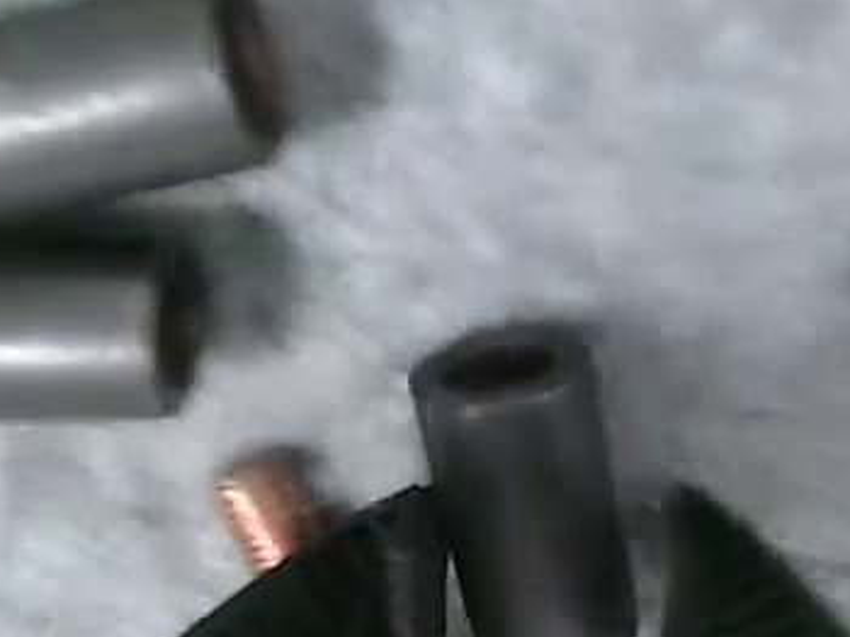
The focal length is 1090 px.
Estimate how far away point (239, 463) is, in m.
0.12
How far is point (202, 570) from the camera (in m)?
0.12
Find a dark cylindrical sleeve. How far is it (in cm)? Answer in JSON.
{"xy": [508, 399], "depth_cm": 9.9}
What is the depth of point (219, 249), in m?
0.11
